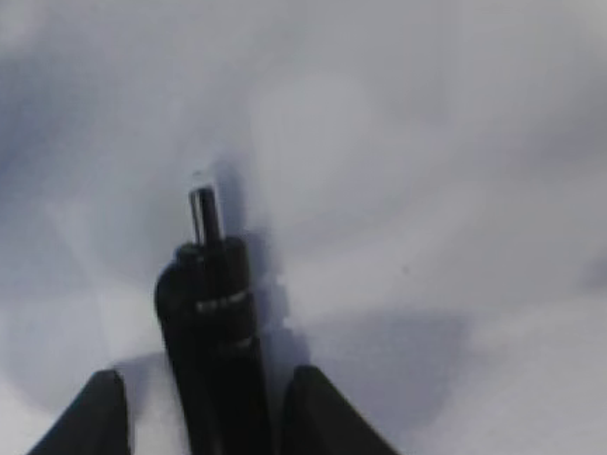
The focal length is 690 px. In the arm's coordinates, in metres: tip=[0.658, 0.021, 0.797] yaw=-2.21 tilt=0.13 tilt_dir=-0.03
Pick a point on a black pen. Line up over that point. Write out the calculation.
Black pen: at (218, 343)
Where the gripper would land: (200, 389)
Gap right in the picture ≈ 0.003 m
Gap up in the picture ≈ 0.012 m
Picture right, in the arm's axes = (cos(yaw), sin(yaw)) = (cos(-2.21), sin(-2.21)) = (-0.597, -0.803)
Picture up, in the arm's axes = (-sin(yaw), cos(yaw)) = (0.803, -0.597)
Move = gap right * picture right + gap up * picture up = 0.003 * (-0.597, -0.803) + 0.012 * (0.803, -0.597) = (0.008, -0.010) m
Target = tip + move = (0.658, 0.021) + (0.008, -0.010) = (0.666, 0.011) m
Length of the move = sqrt(0.008^2 + (-0.010)^2) = 0.013 m
Lined up already (within 0.02 m)? 0.013 < 0.02, so yes
